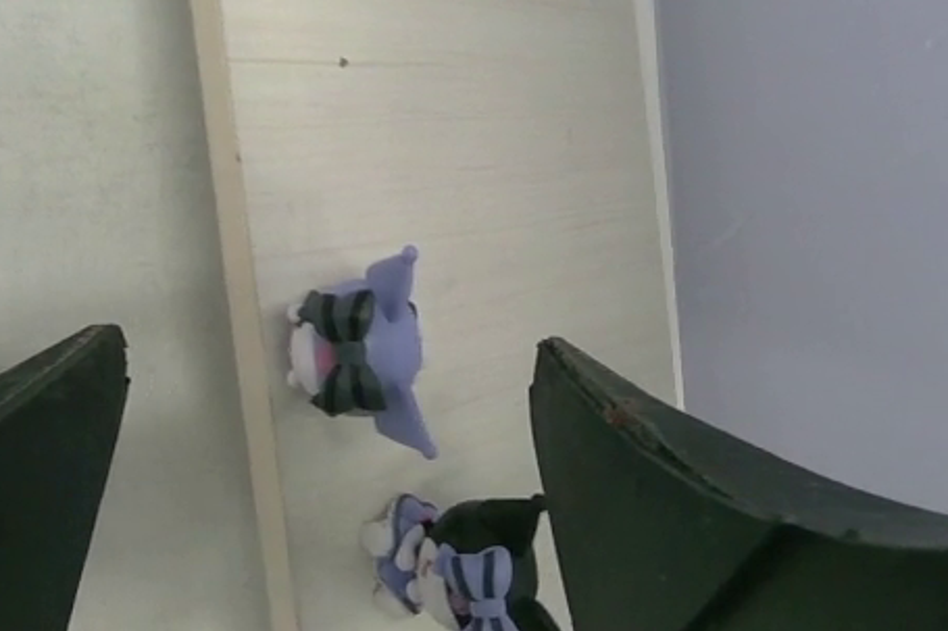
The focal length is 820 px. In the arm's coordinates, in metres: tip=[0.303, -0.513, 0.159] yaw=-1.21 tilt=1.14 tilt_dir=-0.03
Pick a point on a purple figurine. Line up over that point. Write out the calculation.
Purple figurine: pixel (353, 330)
Where the gripper would land: (149, 348)
Offset right in the picture ≈ 0.033 m
Offset up in the picture ≈ 0.006 m
Picture right, in the arm's axes = (cos(yaw), sin(yaw)) = (cos(-1.21), sin(-1.21)) = (0.353, -0.936)
Picture up, in the arm's axes = (-sin(yaw), cos(yaw)) = (0.936, 0.353)
Move = offset right · picture right + offset up · picture up = 0.033 · (0.353, -0.936) + 0.006 · (0.936, 0.353) = (0.017, -0.029) m
New position = tip + move = (0.303, -0.513) + (0.017, -0.029) = (0.320, -0.542) m
Distance to move = √(0.017² + (-0.029)²) = 0.034 m
Lined up already (within 0.02 m)? 0.034 ≥ 0.02, so no
